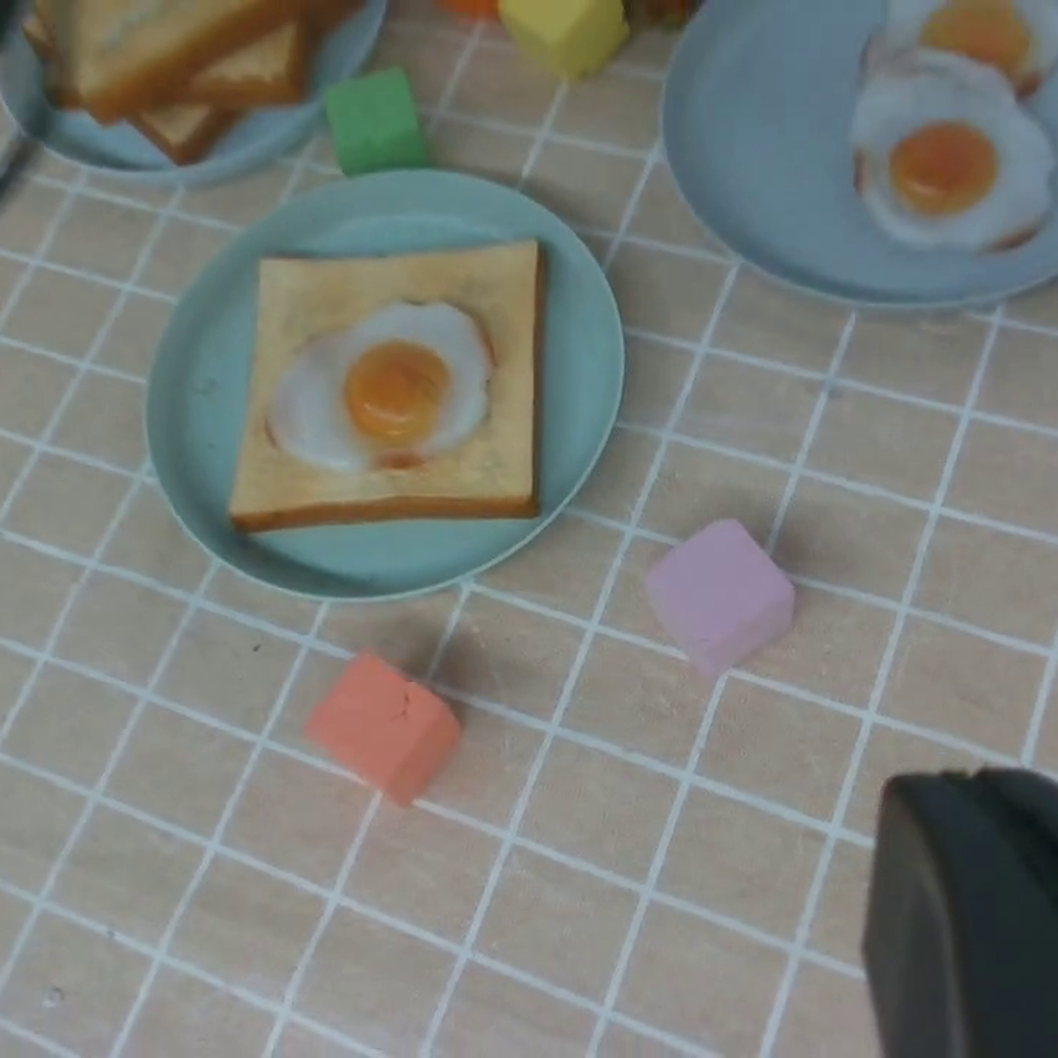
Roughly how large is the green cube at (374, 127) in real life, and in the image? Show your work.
Real size ≈ 3.9 cm
Edges: (361, 79), (386, 170)
Size in pixels = √((386 − 361)² + (170 − 79)²) = 94 px
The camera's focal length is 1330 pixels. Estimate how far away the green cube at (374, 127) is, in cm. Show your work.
Depth = focal length × real size / size in pixels = 1330 × 3.9 / 94 = 55.2 cm
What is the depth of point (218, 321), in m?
0.553
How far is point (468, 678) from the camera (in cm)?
47.7
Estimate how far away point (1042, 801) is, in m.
0.101
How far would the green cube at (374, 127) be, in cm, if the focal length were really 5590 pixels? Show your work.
Depth = focal length × real size / size in pixels = 5590 × 3.9 / 94 = 231.9 cm
